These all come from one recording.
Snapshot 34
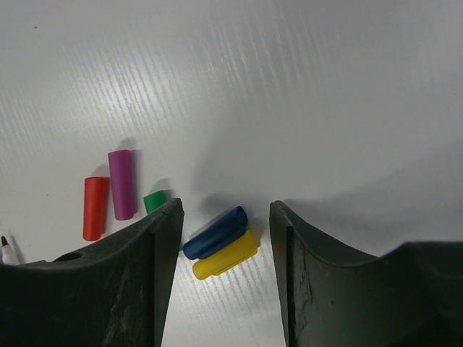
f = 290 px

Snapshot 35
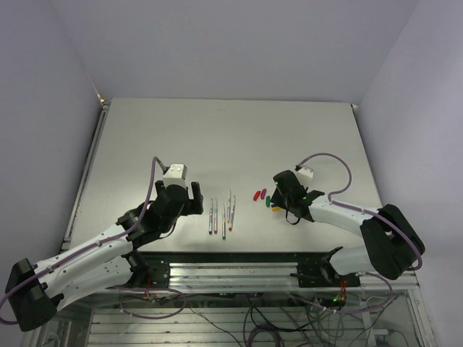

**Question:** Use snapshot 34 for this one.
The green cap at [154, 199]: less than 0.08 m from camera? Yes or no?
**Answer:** no

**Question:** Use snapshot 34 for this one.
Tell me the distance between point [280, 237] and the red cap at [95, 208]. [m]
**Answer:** 0.118

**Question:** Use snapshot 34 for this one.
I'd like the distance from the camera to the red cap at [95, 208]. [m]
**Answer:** 0.173

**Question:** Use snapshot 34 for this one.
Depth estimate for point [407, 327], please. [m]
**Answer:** 0.038

